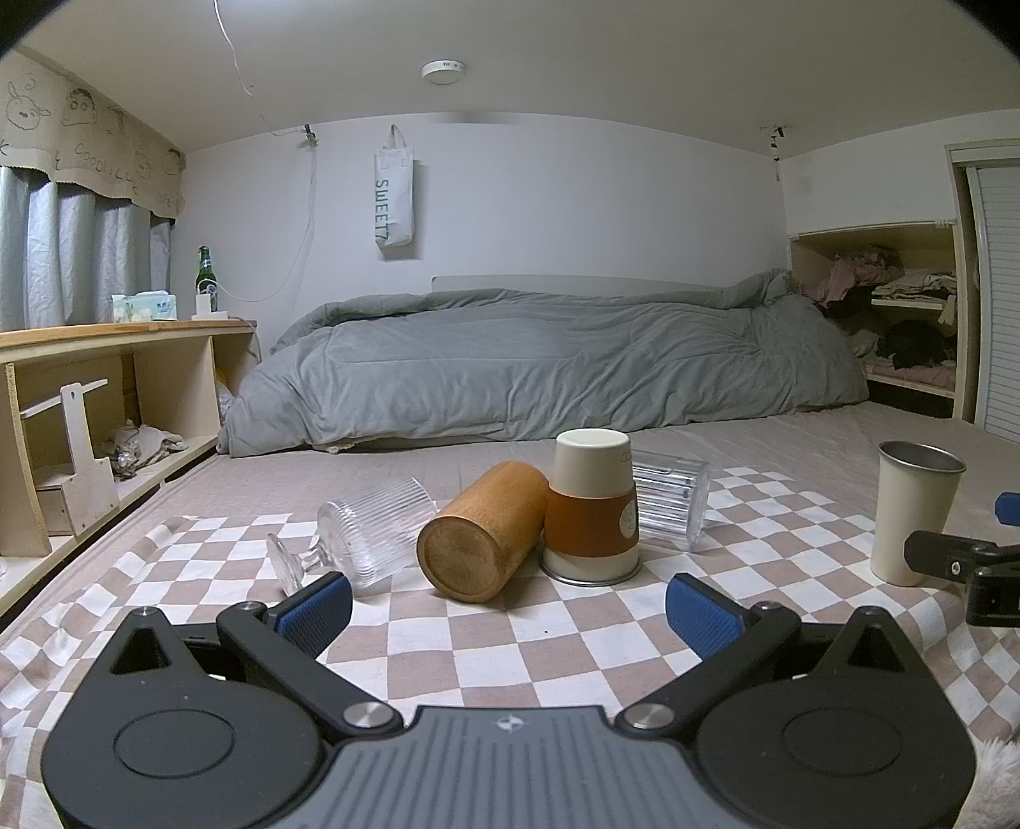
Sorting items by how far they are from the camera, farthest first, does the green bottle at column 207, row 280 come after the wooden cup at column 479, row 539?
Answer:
no
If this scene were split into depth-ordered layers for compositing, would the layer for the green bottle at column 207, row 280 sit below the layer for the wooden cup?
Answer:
yes
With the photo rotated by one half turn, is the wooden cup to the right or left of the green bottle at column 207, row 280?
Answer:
left
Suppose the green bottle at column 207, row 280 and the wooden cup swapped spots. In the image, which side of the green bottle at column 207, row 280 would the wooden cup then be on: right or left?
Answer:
left
